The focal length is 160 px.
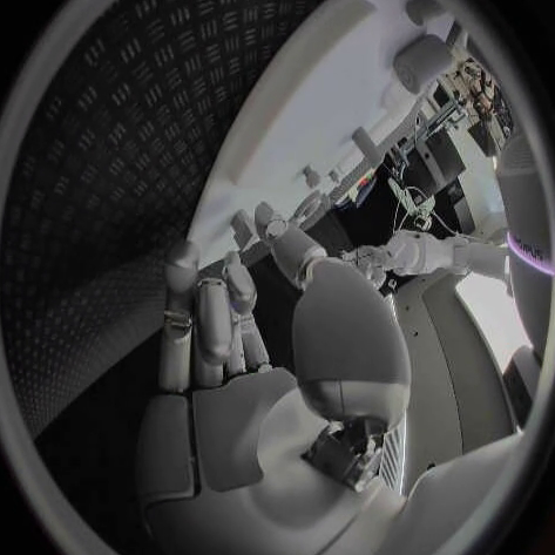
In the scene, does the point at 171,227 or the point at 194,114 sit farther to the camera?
the point at 171,227

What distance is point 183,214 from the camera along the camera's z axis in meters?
0.09

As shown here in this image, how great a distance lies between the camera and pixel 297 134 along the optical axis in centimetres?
7.7

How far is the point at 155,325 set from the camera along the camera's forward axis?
0.614 ft

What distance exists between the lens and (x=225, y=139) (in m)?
0.07

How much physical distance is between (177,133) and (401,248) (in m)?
0.50

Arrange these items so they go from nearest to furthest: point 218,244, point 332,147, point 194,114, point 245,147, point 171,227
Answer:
point 194,114, point 245,147, point 171,227, point 332,147, point 218,244

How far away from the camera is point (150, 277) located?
109 mm

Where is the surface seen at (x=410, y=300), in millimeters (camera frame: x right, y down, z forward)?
(2355, 328, 2214)

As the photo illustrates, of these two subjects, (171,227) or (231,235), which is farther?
(231,235)

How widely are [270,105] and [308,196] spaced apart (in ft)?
0.72

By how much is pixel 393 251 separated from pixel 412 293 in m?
2.81

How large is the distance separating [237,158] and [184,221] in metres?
0.06

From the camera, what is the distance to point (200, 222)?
0.344ft

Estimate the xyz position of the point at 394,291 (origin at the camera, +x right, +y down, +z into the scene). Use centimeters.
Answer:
(227.1, 21.3, 256.1)

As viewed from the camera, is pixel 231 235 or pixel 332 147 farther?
pixel 231 235

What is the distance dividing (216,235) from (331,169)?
197 mm

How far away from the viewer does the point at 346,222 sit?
8.768 ft

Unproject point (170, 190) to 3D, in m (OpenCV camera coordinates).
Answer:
(-0.059, -0.039, 0.070)

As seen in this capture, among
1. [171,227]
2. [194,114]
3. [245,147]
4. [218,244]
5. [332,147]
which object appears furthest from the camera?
[218,244]

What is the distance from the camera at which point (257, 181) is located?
0.301 feet

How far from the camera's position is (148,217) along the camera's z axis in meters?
0.07
